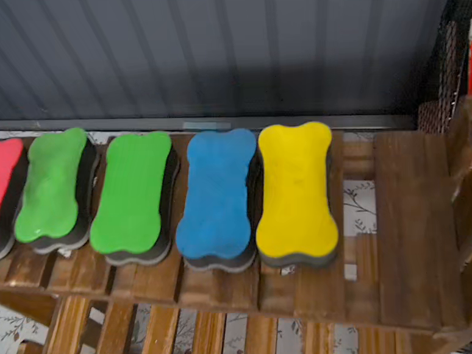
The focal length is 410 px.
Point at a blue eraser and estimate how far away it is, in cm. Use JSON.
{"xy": [215, 234], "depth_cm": 20.0}
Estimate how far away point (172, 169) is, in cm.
23.1
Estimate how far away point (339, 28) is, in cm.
46.4
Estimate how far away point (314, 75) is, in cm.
52.4
